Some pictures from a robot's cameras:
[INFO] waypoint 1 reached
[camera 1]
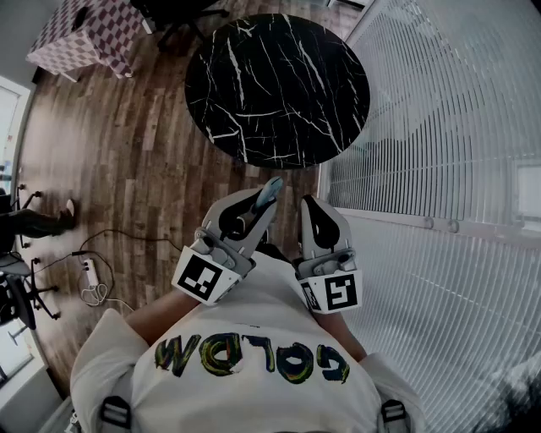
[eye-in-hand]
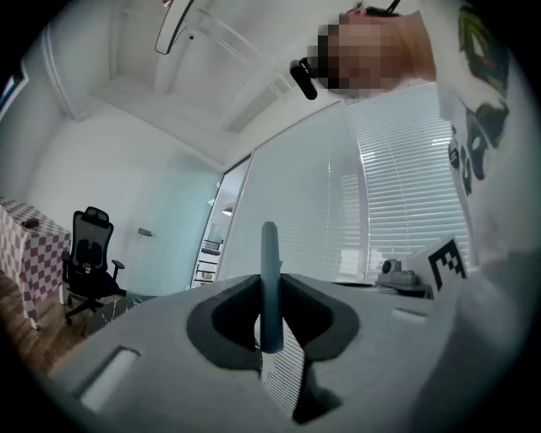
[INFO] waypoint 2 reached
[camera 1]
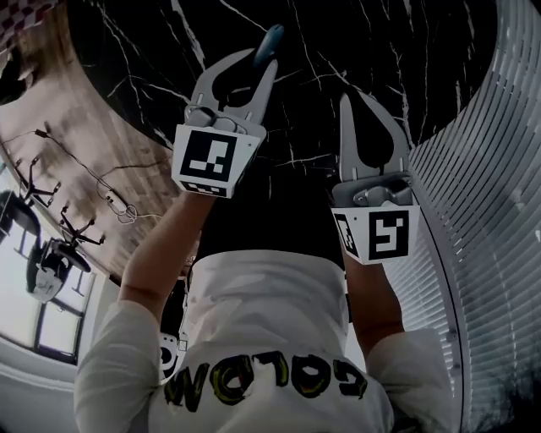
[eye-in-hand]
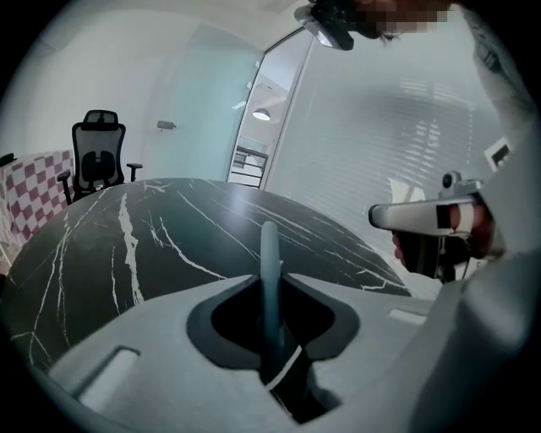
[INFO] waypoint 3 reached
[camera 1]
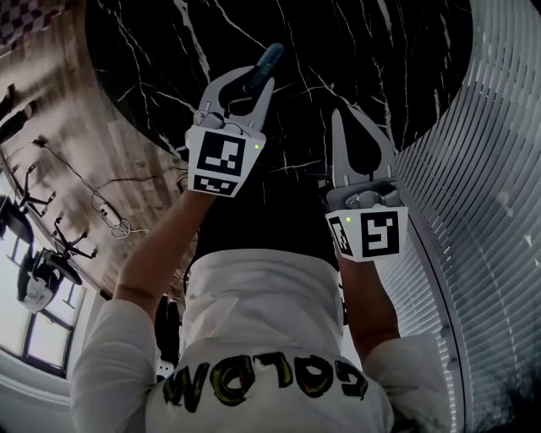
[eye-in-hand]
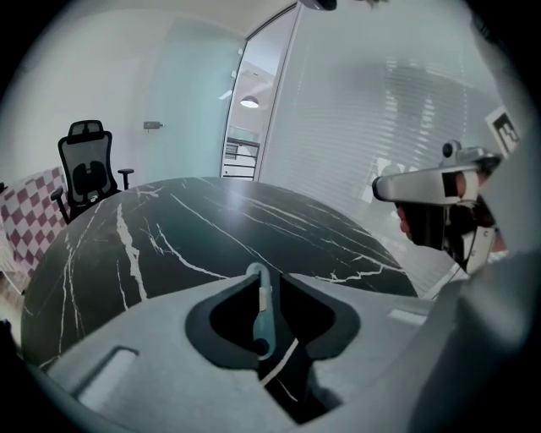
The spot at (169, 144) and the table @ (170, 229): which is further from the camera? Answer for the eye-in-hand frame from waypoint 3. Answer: the spot at (169, 144)
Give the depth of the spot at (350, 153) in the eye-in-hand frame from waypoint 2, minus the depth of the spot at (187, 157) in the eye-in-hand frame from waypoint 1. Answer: -1.277 meters
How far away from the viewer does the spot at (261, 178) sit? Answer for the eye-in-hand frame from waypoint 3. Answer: 0.857 meters
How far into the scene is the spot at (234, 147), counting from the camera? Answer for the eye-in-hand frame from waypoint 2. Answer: 1.486 meters
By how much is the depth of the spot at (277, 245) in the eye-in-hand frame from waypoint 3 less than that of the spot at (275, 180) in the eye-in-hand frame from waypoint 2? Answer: 0.579 meters
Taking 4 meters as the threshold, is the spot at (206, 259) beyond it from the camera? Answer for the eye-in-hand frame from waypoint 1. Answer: nope
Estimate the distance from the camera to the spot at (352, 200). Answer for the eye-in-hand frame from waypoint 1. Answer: 0.535 meters
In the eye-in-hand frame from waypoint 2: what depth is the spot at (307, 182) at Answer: 0.634 meters
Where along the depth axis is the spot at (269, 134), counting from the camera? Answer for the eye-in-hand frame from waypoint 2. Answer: 2.432 meters
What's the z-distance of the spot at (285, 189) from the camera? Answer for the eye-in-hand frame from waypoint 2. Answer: 0.756 meters
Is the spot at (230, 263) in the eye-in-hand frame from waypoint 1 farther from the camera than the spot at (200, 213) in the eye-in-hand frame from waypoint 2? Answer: yep
